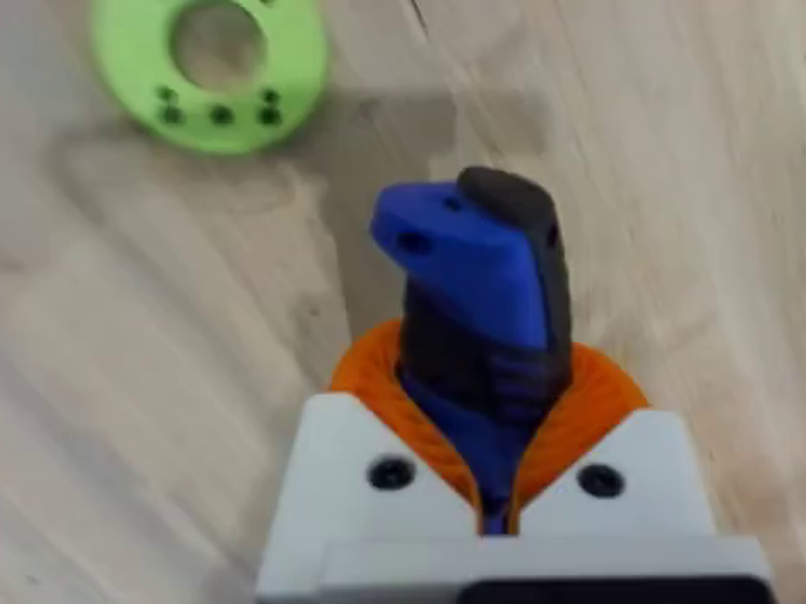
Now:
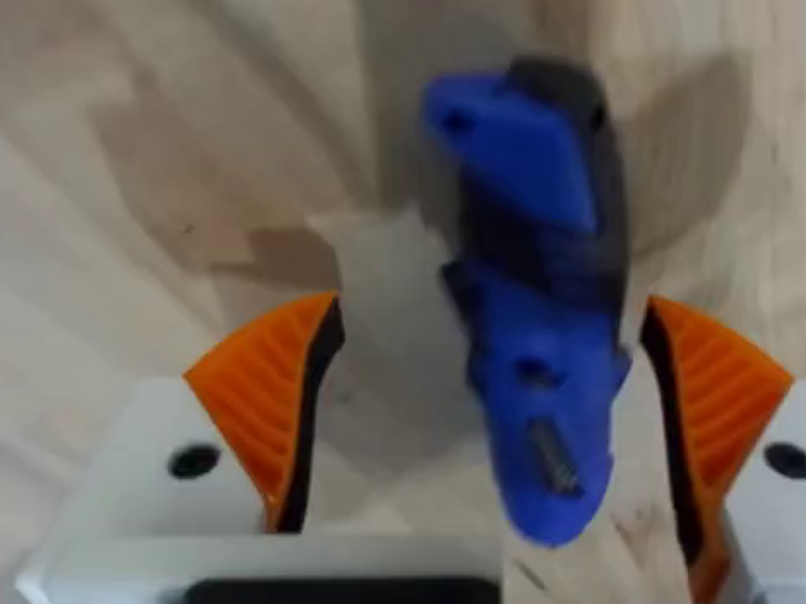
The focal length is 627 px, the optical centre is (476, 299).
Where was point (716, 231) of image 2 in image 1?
[614, 287]
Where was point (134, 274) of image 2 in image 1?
[272, 346]
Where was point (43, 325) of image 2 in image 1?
[208, 390]
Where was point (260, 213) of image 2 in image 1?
[352, 296]
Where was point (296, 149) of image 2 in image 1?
[375, 255]
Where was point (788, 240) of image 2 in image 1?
[657, 289]
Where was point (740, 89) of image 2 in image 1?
[604, 202]
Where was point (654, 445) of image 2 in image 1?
hidden
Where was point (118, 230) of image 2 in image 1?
[269, 315]
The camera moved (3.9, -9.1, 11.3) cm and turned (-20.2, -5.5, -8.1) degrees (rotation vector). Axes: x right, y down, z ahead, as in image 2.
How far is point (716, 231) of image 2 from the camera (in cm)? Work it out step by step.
Match in image 1: (614, 287)
Lens distortion: small
Without the rotation = (614, 287) rotated by (20.2, 5.5, 8.1) degrees = (708, 79)
Disparity in y = 79 - 231 = -152 px
Pixels from centre = 79 - 299 = -220 px
Depth = (focal length * move down - pixels from centre * move ahead) / disparity = (627 * (-9.1) - (-220) * 11.3) / (-152) = (-5705.7 - (-2486)) / (-152) = -3219.7 / (-152) = 21.2 cm
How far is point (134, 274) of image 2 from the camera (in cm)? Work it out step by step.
Match in image 1: (272, 346)
Lens distortion: small
Without the rotation = (272, 346) rotated by (20.2, 5.5, 8.1) degrees = (341, 96)
Disparity in x = 341 - 134 = 207 px
Pixels from centre = 341 - 476 = -135 px
Depth = (focal length * move right - pixels from centre * move ahead) / disparity = (627 * 3.9 - (-135) * 11.3) / 207 = (2445.3 - (-1525.5)) / 207 = 3970.8 / 207 = 19.2 cm
